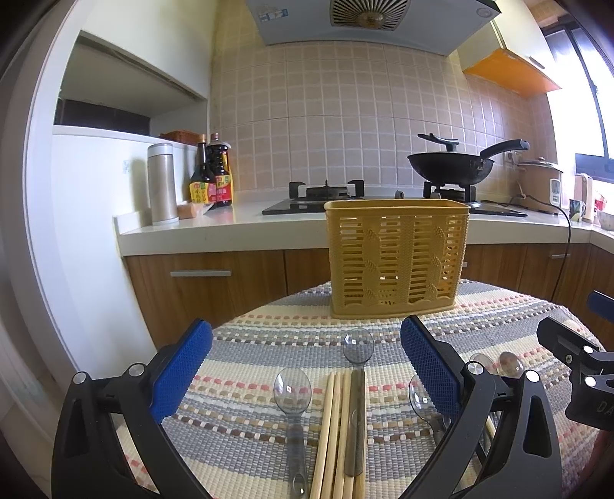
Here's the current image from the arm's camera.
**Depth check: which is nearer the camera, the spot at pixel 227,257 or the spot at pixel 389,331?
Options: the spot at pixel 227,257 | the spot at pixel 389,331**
the spot at pixel 389,331

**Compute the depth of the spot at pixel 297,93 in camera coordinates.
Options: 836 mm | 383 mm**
836 mm

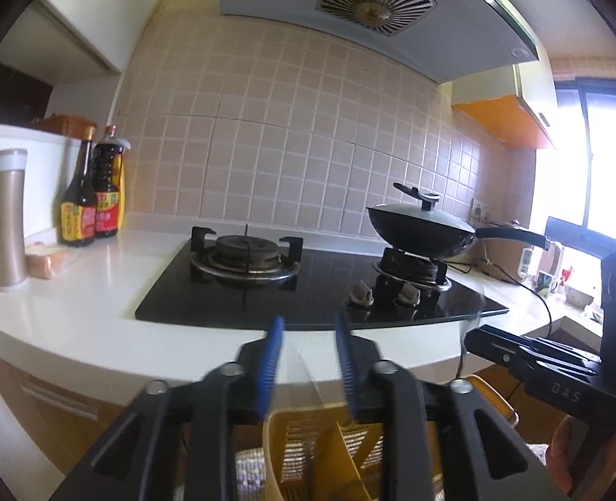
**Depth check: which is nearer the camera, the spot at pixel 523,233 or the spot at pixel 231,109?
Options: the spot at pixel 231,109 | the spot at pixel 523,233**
the spot at pixel 523,233

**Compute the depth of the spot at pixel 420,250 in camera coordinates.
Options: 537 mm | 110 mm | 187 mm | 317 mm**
537 mm

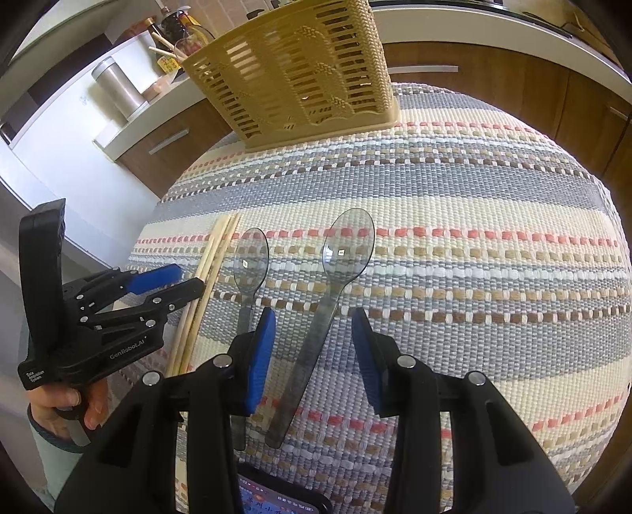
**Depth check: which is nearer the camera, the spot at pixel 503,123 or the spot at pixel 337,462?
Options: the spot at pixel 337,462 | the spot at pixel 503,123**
the spot at pixel 337,462

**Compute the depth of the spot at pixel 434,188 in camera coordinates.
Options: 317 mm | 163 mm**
163 mm

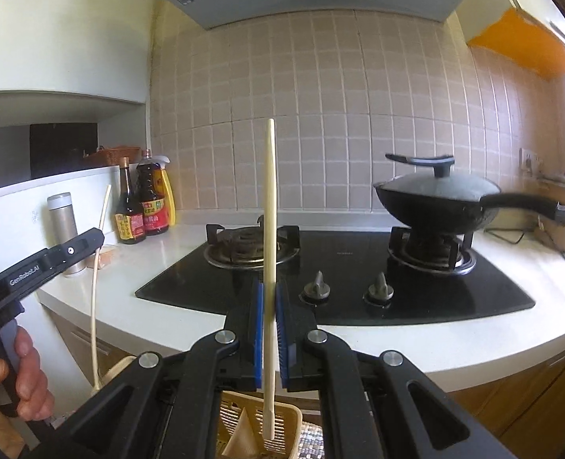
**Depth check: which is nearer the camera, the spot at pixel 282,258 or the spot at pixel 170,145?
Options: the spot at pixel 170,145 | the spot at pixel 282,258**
the spot at pixel 282,258

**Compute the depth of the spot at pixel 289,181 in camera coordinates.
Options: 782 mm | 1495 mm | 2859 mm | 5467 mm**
782 mm

